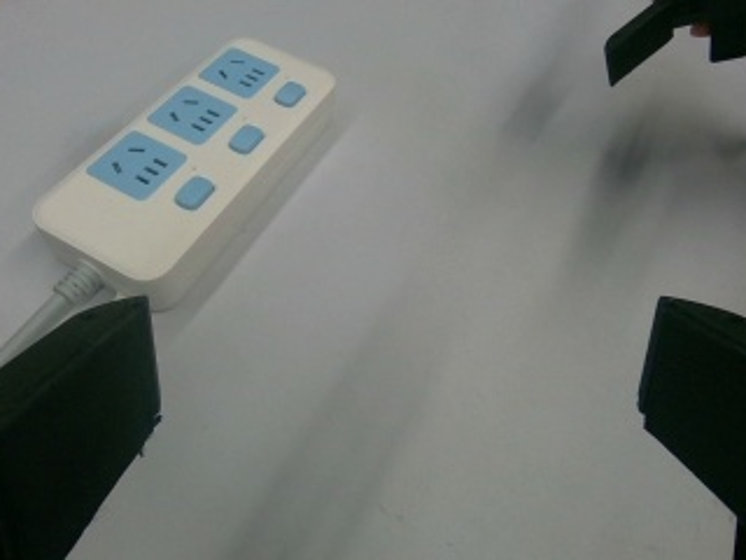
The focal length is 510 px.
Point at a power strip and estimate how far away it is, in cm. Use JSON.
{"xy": [141, 215], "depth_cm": 22.3}
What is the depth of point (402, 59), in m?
0.35
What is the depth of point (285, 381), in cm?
22.3
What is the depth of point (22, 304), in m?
0.23
